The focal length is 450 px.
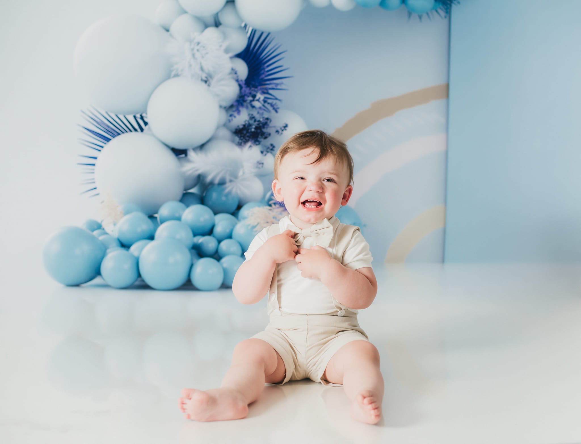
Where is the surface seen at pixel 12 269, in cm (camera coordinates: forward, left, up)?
(245, 150, -25)

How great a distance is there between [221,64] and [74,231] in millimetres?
1029

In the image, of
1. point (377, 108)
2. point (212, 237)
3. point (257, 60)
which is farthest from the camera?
point (377, 108)

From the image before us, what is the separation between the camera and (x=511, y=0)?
278 centimetres

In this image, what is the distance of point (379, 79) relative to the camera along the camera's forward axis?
309 cm

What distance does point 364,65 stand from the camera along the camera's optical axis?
3.08 meters

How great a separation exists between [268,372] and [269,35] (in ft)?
8.23

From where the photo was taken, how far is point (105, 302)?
1.65m

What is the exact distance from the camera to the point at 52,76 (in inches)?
114

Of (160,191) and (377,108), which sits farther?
(377,108)

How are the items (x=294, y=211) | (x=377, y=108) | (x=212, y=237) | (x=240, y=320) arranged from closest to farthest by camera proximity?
(x=294, y=211), (x=240, y=320), (x=212, y=237), (x=377, y=108)

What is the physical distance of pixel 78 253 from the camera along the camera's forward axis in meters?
1.85

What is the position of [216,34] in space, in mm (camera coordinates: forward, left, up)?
(2189, 360, 907)

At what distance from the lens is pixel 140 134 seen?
7.44 feet

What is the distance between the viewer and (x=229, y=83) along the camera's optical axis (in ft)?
7.36

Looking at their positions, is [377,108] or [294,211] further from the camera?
[377,108]

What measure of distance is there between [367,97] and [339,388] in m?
2.54

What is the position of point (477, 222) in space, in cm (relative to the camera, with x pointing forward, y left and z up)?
(299, -124, -1)

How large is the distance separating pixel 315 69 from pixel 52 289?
2083mm

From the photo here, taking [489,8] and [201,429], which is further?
[489,8]

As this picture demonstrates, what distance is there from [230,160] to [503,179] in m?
1.78

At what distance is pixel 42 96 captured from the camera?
2885 mm

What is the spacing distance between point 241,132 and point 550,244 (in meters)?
1.95
